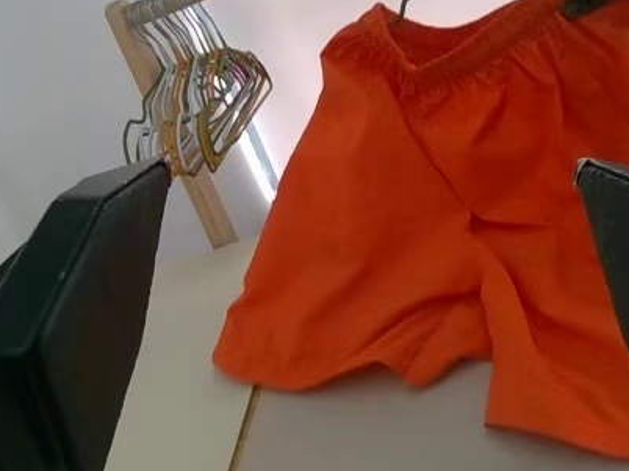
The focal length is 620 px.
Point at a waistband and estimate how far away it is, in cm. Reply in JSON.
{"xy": [462, 49], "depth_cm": 45.3}
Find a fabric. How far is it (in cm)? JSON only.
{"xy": [427, 240], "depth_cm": 45.9}
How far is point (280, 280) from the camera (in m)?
0.490
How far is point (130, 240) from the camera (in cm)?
8.4
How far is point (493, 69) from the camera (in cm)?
46.0
